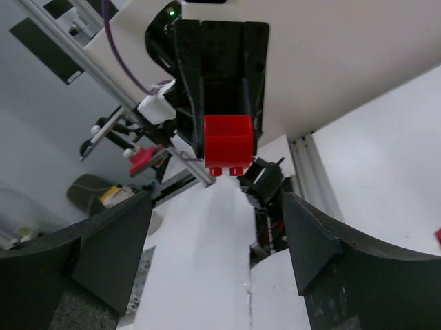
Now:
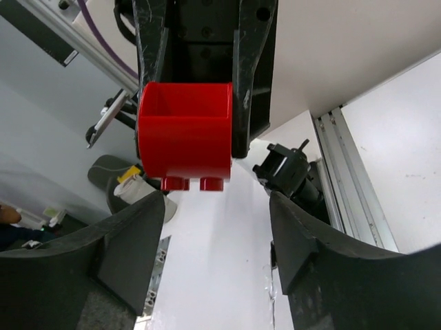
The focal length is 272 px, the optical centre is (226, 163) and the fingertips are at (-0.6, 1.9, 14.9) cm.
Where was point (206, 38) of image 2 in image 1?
[220, 77]
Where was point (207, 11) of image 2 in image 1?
[221, 59]
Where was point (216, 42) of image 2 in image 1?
[225, 79]
